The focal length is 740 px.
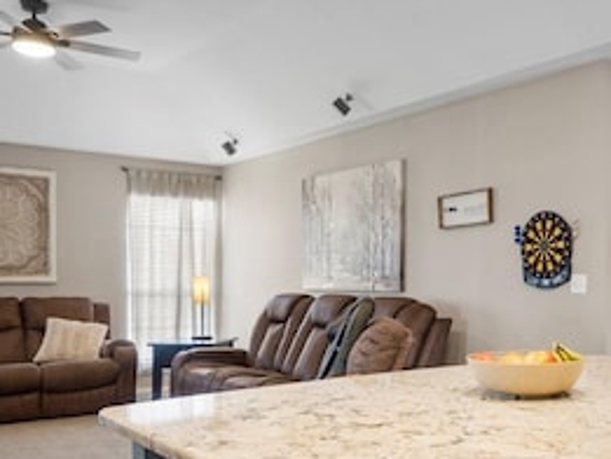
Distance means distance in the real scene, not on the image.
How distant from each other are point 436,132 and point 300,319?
1.95 m

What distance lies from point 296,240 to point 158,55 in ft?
6.60

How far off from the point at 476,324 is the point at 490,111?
1.48 metres

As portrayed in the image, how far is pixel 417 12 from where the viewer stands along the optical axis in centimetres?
463

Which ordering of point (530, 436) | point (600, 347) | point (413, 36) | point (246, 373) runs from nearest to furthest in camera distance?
point (530, 436), point (600, 347), point (413, 36), point (246, 373)

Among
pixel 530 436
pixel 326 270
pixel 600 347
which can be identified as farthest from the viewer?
pixel 326 270

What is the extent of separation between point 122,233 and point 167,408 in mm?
6797

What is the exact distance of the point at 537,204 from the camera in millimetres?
4563

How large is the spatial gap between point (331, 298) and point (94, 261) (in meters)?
3.26

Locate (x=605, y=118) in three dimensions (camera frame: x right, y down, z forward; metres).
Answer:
(1.76, -0.66, 4.14)

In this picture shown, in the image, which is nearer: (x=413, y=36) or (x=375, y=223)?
(x=413, y=36)

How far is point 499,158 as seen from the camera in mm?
4899

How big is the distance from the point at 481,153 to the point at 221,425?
390cm

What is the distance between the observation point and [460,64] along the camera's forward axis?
476 cm

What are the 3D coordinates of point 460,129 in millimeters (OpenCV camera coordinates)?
(1127, -720, 5295)

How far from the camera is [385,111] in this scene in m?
5.75

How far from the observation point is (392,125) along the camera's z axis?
19.9 ft

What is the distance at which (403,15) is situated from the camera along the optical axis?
4732mm

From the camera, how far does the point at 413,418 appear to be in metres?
1.56

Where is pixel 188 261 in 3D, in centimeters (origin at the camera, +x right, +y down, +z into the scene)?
(-123, 37, 868)

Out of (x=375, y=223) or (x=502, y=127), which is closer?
(x=502, y=127)

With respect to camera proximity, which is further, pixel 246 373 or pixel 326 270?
pixel 326 270

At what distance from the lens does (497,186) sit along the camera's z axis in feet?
16.1
